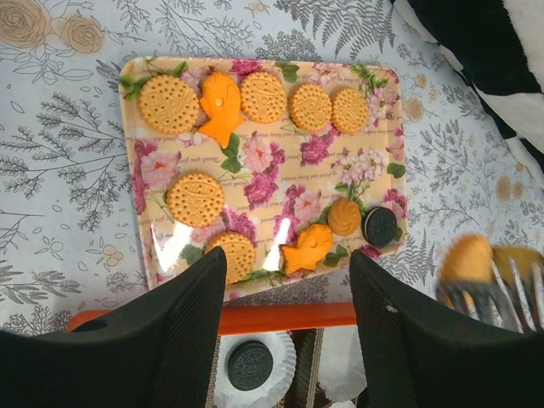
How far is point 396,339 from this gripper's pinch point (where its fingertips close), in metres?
0.07

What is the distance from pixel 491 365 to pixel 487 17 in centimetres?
40.0

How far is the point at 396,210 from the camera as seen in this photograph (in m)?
0.43

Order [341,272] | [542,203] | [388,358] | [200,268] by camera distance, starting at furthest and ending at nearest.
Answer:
1. [542,203]
2. [341,272]
3. [200,268]
4. [388,358]

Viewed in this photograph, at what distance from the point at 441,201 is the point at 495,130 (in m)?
0.15

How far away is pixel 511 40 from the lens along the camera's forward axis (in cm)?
33.7

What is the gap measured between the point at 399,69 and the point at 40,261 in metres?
0.41

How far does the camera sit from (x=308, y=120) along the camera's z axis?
0.36 m

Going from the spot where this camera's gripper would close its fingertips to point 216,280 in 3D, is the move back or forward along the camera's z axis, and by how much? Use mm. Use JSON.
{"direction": "back", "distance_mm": 18}

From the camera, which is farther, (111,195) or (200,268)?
(111,195)

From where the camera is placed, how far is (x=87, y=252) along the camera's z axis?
11.78 inches

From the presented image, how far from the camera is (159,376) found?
0.248 feet

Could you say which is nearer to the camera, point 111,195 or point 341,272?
point 111,195

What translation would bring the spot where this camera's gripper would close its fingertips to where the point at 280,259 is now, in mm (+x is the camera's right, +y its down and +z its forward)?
(3, 36, 224)

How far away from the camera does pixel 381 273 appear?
11.4cm

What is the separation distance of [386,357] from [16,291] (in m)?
0.29

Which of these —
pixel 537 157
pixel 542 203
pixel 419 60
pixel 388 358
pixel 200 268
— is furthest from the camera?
pixel 542 203

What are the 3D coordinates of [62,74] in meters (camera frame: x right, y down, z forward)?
(-0.157, -0.097, 0.284)

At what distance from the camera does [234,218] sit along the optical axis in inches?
13.65

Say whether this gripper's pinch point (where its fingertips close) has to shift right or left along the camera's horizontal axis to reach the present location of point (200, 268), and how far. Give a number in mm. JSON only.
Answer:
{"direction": "left", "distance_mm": 30}

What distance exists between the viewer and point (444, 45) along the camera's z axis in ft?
1.35

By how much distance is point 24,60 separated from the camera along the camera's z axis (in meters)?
0.27

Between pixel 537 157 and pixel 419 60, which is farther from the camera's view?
pixel 537 157

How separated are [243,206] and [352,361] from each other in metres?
0.23

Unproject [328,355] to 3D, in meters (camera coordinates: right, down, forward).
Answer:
(0.064, 0.171, 0.405)

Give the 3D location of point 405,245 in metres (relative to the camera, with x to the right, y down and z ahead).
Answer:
(0.170, 0.052, 0.454)

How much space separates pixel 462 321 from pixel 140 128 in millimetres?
289
